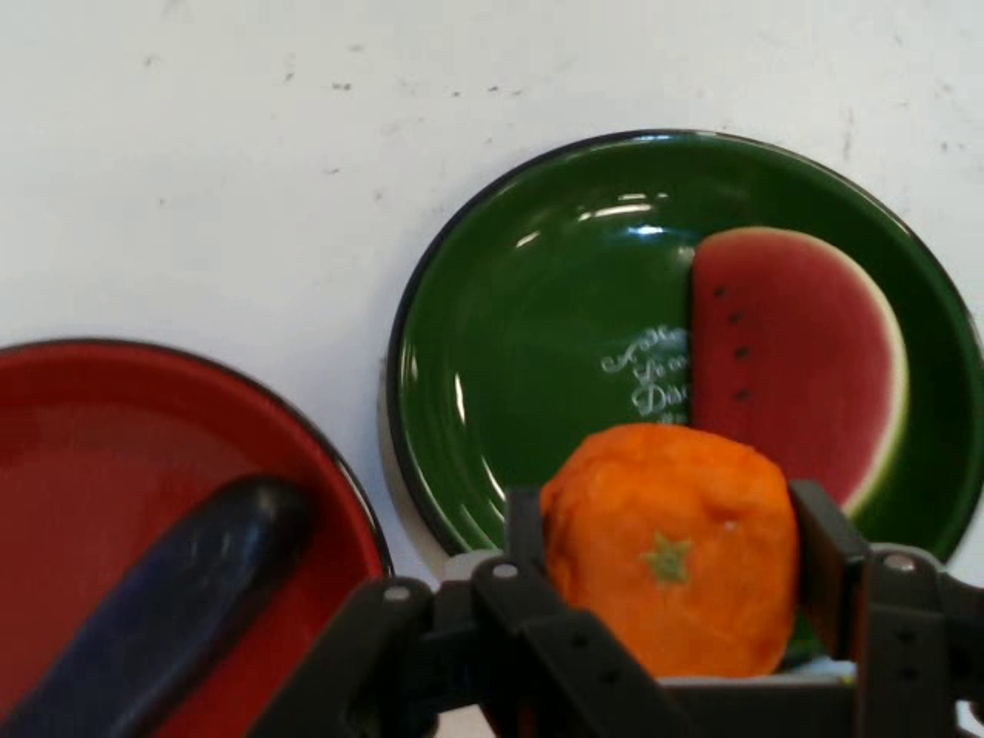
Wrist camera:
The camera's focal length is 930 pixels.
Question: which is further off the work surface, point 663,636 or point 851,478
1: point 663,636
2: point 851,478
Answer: 1

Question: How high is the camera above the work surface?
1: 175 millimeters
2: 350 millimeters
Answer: 2

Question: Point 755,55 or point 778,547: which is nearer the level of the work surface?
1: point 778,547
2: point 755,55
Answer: 2

